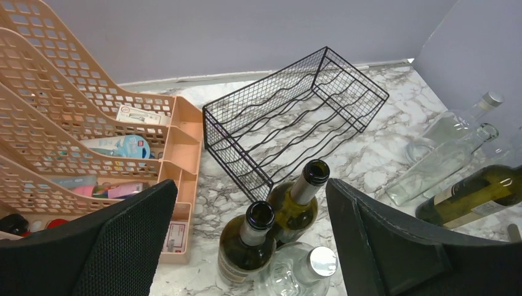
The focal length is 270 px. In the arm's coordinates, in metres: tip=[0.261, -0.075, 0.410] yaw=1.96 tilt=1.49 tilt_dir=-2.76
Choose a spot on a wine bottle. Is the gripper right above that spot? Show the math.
Wine bottle: pixel (247, 249)
Where the gripper would land: (227, 269)
Error right in the picture ~ 0.020 m
Error up in the picture ~ 0.015 m
Picture right, in the arm's axes = (cos(yaw), sin(yaw)) = (cos(1.96), sin(1.96)) = (-0.379, 0.925)
Picture up, in the arm's axes = (-sin(yaw), cos(yaw)) = (-0.925, -0.379)
Move = error right * picture right + error up * picture up = 0.020 * (-0.379, 0.925) + 0.015 * (-0.925, -0.379) = (-0.021, 0.013) m
Target = tip + move = (0.261, -0.075) + (-0.021, 0.013) = (0.240, -0.062) m
Distance to move = sqrt((-0.021)**2 + 0.013**2) = 0.025 m
Lined up (within 0.02 m)? 0.025 >= 0.02, so no
